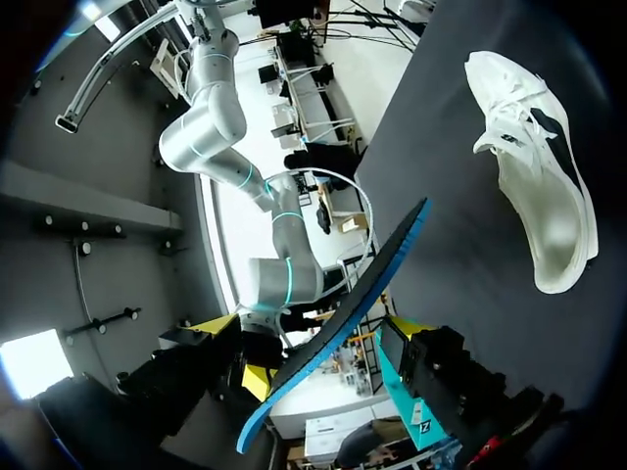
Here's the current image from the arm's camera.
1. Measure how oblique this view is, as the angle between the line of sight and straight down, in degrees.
88
